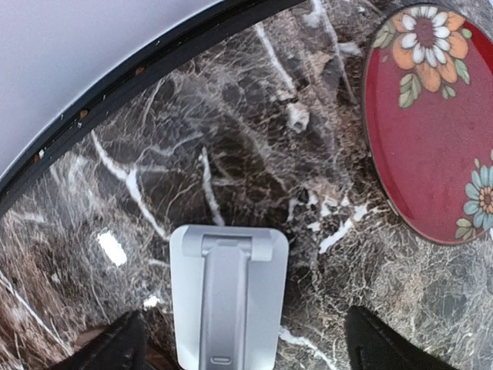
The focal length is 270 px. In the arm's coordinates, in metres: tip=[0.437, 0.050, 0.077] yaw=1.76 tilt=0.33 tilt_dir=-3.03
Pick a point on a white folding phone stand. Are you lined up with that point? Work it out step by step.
White folding phone stand: at (228, 270)
Spot straight below the gripper: (245, 300)
Offset right in the image ≈ -0.008 m
Offset up in the image ≈ 0.014 m
Image right, in the arm's axes = (cos(yaw), sin(yaw)) = (cos(1.76), sin(1.76)) = (-0.188, 0.982)
Image up, in the arm's axes = (-sin(yaw), cos(yaw)) = (-0.982, -0.188)
Move = offset right * image right + offset up * image up = -0.008 * (-0.188, 0.982) + 0.014 * (-0.982, -0.188) = (-0.012, -0.010) m
Target = tip + move = (0.437, 0.050) + (-0.012, -0.010) = (0.425, 0.040) m
Distance to move = sqrt((-0.012)^2 + (-0.010)^2) = 0.016 m
Lined up (within 0.02 m)? 0.016 < 0.02, so yes
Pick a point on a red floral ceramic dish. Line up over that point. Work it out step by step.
Red floral ceramic dish: at (428, 90)
Spot straight below the gripper: (245, 300)
Offset right in the image ≈ 0.119 m
Offset up in the image ≈ 0.107 m
Image right, in the arm's axes = (cos(yaw), sin(yaw)) = (cos(1.76), sin(1.76)) = (-0.188, 0.982)
Image up, in the arm's axes = (-sin(yaw), cos(yaw)) = (-0.982, -0.188)
Move = offset right * image right + offset up * image up = 0.119 * (-0.188, 0.982) + 0.107 * (-0.982, -0.188) = (-0.127, 0.097) m
Target = tip + move = (0.437, 0.050) + (-0.127, 0.097) = (0.310, 0.147) m
Distance to move = sqrt((-0.127)^2 + 0.097^2) = 0.160 m
Already lined up (within 0.02 m)? 0.160 >= 0.02, so no
